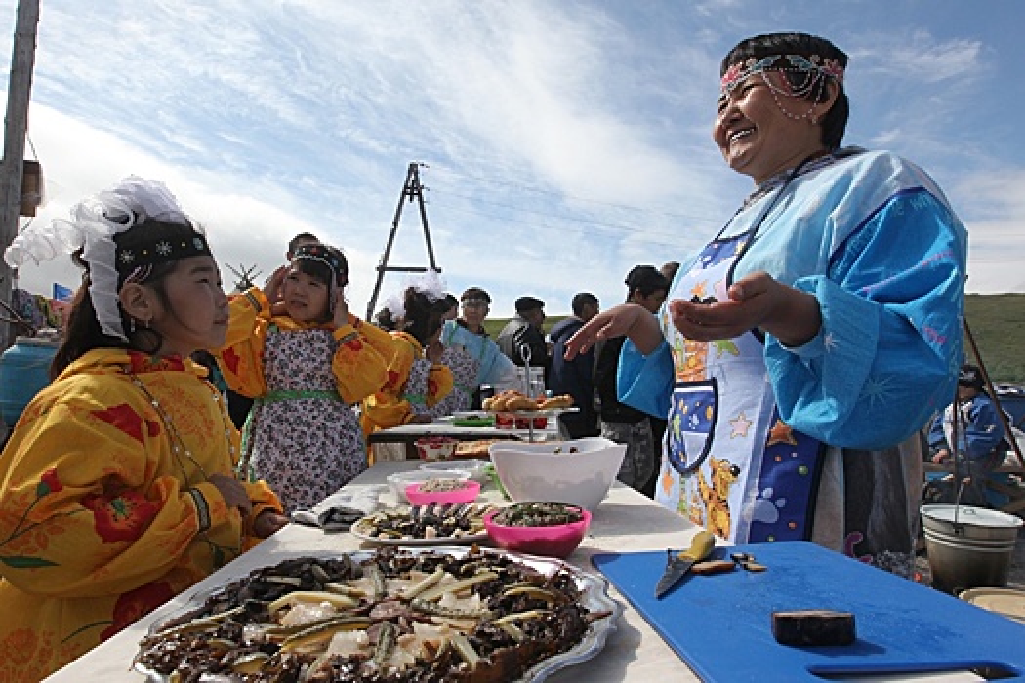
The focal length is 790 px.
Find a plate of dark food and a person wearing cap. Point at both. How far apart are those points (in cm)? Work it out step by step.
Plate of dark food: pixel (424, 525), depth ≈ 142.3 cm
Person wearing cap: pixel (608, 393), depth ≈ 474.8 cm
Difference in the image plane ≈ 73.2 cm
Depth difference = 474.8 - 142.3 = 332.5 cm
Distance = sqrt(difference in the image plane^2 + depth difference^2) = sqrt(73.2^2 + 332.5^2) = 340.5 cm
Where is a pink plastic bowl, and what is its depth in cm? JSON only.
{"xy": [539, 537], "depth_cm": 128.5}
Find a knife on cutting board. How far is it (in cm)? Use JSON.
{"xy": [684, 561], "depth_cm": 117.4}
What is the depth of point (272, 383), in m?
2.995
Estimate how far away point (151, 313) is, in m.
1.714
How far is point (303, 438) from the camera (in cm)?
294.3
